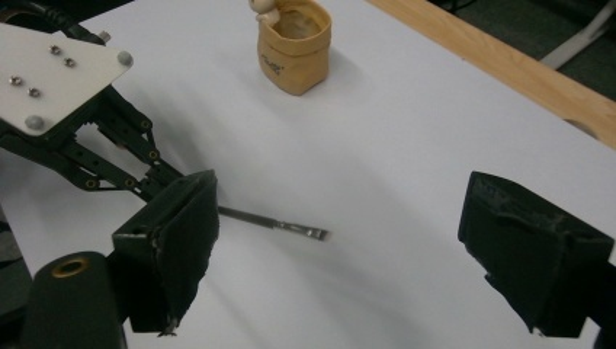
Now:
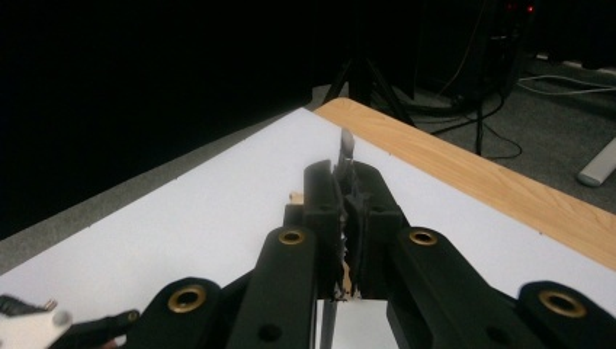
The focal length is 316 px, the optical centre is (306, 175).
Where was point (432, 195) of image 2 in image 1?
[381, 27]
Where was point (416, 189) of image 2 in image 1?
[368, 22]
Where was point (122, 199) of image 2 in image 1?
hidden
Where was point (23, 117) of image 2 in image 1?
out of view
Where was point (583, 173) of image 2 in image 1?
hidden
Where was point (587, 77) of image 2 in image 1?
out of view
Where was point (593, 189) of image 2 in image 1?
hidden
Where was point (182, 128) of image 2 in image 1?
out of view
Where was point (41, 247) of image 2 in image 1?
out of view
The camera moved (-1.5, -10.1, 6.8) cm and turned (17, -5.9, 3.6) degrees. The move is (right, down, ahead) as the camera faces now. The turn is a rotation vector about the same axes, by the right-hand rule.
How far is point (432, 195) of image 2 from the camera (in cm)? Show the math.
In image 1: (381, 27)
Lens distortion: small
Corrected for the turn = (381, 27) rotated by (-17, 5.9, -3.6) degrees = (402, 123)
Shift in y = 123 - 195 = -72 px
Pixels from centre = 123 - 175 = -52 px
Depth = (focal length * move down - pixels from centre * move ahead) / shift = (316 * (-10.1) - (-52) * 6.8) / (-72) = (-3191.6 - (-353.6)) / (-72) = -2838 / (-72) = 39.4 cm
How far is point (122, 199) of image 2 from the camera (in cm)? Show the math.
In image 1: hidden, so can't triangulate
Depth by eye ~ 134.2 cm
